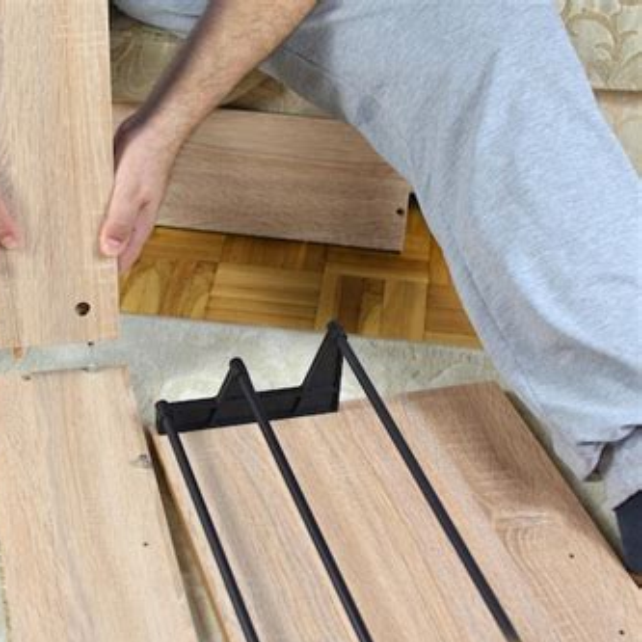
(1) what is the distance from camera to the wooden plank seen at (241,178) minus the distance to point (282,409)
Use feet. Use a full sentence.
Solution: The additional distance from the camera to the wooden plank seen at (241,178), beyond point (282,409), is 1.1 feet.
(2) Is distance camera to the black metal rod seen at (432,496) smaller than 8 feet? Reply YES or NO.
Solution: YES
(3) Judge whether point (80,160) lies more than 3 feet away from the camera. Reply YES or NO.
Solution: YES
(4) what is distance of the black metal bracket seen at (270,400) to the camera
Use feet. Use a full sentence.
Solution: The black metal bracket seen at (270,400) has a depth from the camera of 6.5 feet.
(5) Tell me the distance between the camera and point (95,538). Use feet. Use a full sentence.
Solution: The distance between the camera and point (95,538) comes out to 6.0 feet.
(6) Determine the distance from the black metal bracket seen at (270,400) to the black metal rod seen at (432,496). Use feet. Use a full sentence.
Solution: The 3D distance between the black metal bracket seen at (270,400) and the black metal rod seen at (432,496) comes to 0.7 feet.
